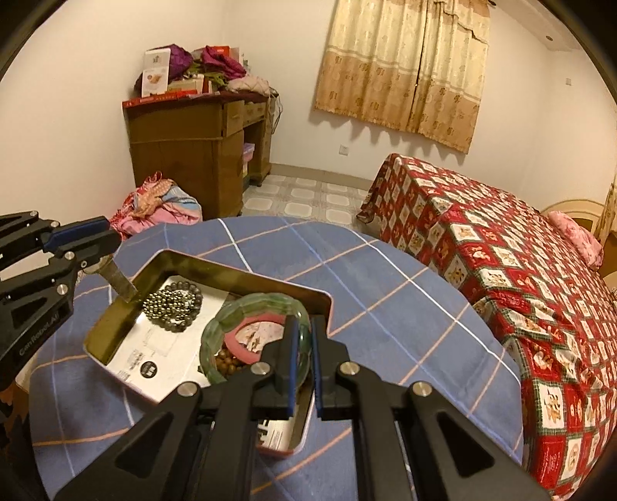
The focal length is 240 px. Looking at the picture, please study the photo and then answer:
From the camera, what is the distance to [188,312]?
0.226 metres

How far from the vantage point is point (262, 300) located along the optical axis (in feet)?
0.435

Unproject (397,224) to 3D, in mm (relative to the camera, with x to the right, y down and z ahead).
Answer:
(429, -169, 984)

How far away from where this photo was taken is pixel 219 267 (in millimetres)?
238

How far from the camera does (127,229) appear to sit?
0.853 m

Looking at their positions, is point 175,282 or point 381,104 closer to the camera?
point 175,282

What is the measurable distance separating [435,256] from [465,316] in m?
0.395

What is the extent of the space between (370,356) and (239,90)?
4.912 feet

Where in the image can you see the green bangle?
[231,316]

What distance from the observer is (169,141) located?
3.064ft

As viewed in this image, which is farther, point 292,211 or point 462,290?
point 292,211

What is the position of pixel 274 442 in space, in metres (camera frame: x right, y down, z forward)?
(-0.021, 0.141, 0.145)

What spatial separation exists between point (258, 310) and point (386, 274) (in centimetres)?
23.7

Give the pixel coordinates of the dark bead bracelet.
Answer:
[173,305]

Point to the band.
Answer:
(117,281)

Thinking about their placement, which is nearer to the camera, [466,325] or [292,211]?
[466,325]

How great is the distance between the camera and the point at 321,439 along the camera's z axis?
15.7 cm

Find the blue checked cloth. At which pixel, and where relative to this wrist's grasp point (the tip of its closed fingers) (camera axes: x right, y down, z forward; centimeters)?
(385, 293), offset (10.9, 0.4, 16.4)

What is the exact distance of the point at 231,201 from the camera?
4.264 feet

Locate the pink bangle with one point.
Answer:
(239, 345)

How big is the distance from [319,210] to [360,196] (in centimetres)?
55.5

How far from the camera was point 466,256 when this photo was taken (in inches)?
17.86
